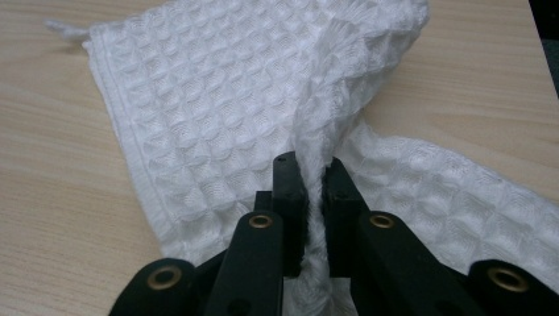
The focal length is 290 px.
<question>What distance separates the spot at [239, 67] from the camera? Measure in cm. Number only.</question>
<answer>14.7</answer>
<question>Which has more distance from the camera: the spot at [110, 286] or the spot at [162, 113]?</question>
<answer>spot at [162, 113]</answer>
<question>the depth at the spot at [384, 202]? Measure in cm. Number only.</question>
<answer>9.5</answer>
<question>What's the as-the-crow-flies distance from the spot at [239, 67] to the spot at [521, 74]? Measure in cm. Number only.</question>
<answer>14.6</answer>
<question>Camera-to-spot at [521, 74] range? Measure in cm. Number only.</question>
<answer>14.7</answer>
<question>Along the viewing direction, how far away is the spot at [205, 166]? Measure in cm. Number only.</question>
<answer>10.7</answer>
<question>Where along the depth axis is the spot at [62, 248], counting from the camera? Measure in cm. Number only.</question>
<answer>11.4</answer>
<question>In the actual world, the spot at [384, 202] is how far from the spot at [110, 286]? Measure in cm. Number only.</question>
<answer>10.4</answer>
